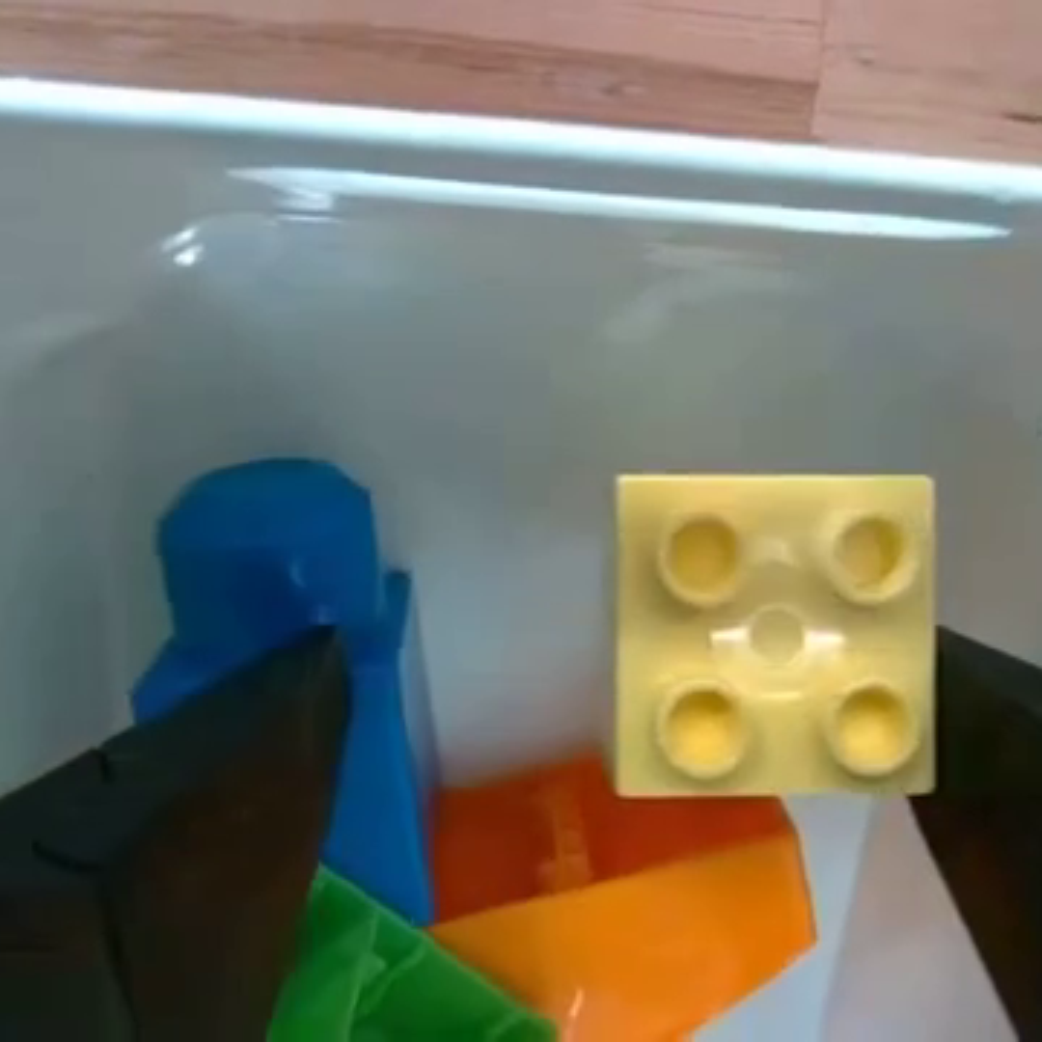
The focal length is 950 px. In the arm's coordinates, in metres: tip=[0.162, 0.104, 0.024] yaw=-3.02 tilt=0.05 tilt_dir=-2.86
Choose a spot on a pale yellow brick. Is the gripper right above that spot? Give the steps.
Pale yellow brick: at (774, 638)
Going straight down, the gripper lands at: (607, 561)
Gap right in the picture ≈ 0.008 m
Gap up in the picture ≈ 0.017 m, after correcting for the viewing angle (in raw pixels, the point is below the landing spot)
Picture right, in the arm's axes = (cos(yaw), sin(yaw)) = (cos(-3.02), sin(-3.02)) = (-0.993, -0.121)
Picture up, in the arm's axes = (-sin(yaw), cos(yaw)) = (0.121, -0.993)
Move = gap right * picture right + gap up * picture up = 0.008 * (-0.993, -0.121) + 0.017 * (0.121, -0.993) = (-0.006, -0.018) m
Target = tip + move = (0.162, 0.104) + (-0.006, -0.018) = (0.156, 0.086) m
Length of the move = sqrt((-0.006)^2 + (-0.018)^2) = 0.019 m
Lined up (within 0.02 m)? 0.019 < 0.02, so yes
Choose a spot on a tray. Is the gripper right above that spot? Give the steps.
Tray: at (490, 290)
Going straight down, the gripper lands at: (607, 561)
Gap right in the picture ≈ -0.016 m
Gap up in the picture ≈ 0.039 m
Picture right, in the arm's axes = (cos(yaw), sin(yaw)) = (cos(-3.02), sin(-3.02)) = (-0.993, -0.121)
Picture up, in the arm's axes = (-sin(yaw), cos(yaw)) = (0.121, -0.993)
Move = gap right * picture right + gap up * picture up = -0.016 * (-0.993, -0.121) + 0.039 * (0.121, -0.993) = (0.021, -0.037) m
Target = tip + move = (0.162, 0.104) + (0.021, -0.037) = (0.183, 0.067) m
Length of the move = sqrt(0.021^2 + (-0.037)^2) = 0.043 m
Lined up (within 0.02 m)? 0.043 >= 0.02, so no
